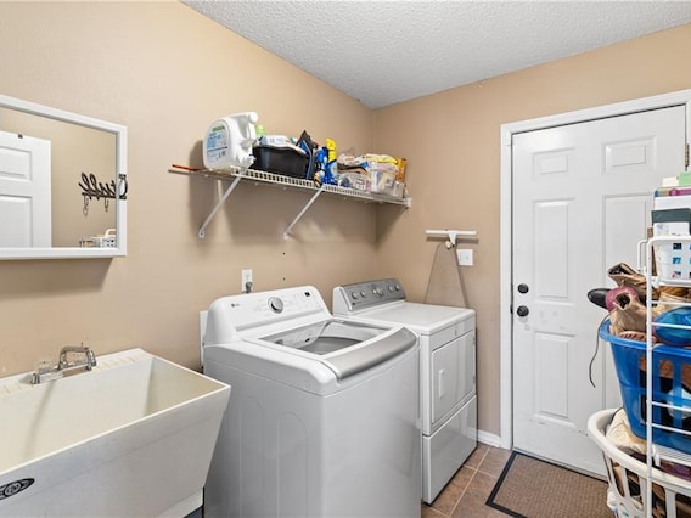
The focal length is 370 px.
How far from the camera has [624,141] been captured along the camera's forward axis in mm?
2076

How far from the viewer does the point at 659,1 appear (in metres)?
1.74

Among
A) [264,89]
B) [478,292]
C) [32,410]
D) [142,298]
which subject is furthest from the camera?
[478,292]

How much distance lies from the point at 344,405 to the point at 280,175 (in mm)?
1099

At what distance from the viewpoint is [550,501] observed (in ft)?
6.39

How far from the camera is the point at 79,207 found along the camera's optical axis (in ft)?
4.26

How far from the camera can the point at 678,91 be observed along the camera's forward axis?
76.0 inches

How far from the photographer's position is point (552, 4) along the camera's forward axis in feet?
5.68

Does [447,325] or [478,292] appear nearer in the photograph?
[447,325]

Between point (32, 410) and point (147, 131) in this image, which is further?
point (147, 131)

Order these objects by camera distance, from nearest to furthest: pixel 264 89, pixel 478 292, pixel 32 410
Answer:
pixel 32 410 → pixel 264 89 → pixel 478 292

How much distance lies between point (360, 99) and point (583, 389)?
2445 millimetres

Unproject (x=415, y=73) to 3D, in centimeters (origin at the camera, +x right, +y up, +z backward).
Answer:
(45, 120, -238)

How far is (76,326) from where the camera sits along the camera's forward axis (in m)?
1.33

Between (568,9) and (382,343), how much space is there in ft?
5.90

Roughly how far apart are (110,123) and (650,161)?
2.60m

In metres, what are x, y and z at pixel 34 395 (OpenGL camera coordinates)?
(-0.98, -0.43, -1.13)

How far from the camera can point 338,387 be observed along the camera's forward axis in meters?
1.26

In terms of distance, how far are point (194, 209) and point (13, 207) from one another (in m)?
0.68

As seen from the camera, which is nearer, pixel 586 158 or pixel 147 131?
pixel 147 131

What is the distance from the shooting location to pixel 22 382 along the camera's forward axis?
1.17 m

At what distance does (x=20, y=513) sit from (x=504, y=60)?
2.83 metres

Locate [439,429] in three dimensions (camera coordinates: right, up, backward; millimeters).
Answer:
(503, -917, -1981)
